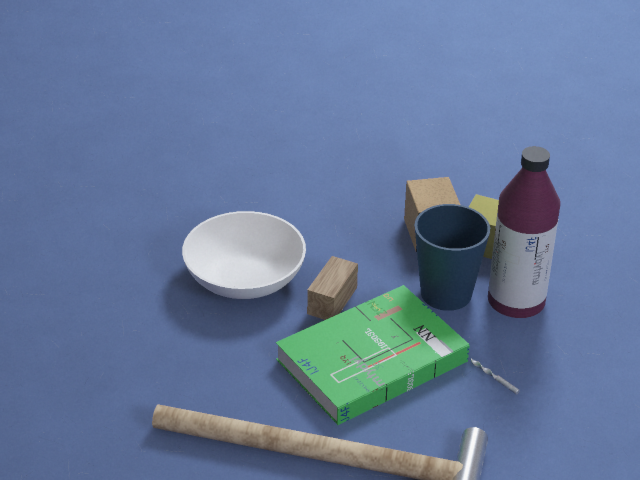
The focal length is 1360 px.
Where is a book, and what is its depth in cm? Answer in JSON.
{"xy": [371, 353], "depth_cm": 147.3}
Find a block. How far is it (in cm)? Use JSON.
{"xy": [332, 288], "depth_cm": 153.9}
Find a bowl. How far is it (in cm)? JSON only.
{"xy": [244, 254], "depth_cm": 163.6}
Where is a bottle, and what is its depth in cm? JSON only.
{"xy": [524, 238], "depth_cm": 148.7}
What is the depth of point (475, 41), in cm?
204.6
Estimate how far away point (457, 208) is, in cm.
156.0
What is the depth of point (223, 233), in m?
1.637
